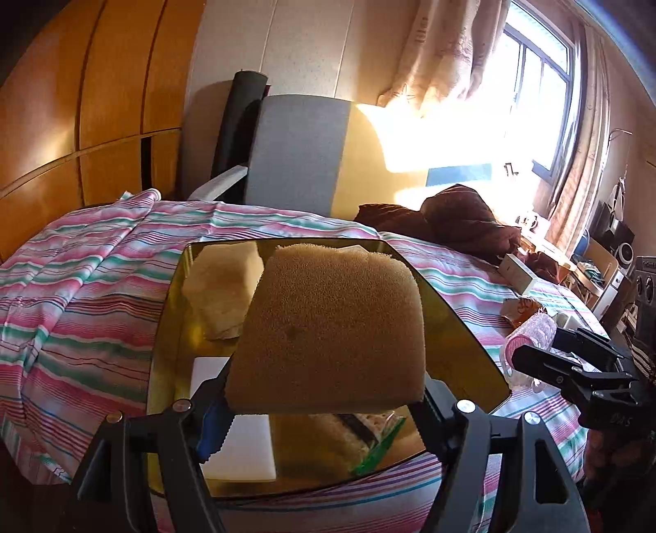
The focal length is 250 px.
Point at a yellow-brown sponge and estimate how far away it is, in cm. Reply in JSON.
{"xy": [333, 333], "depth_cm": 8.5}
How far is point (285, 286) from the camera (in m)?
0.094
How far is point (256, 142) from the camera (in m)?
0.851
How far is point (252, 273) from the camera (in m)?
0.195
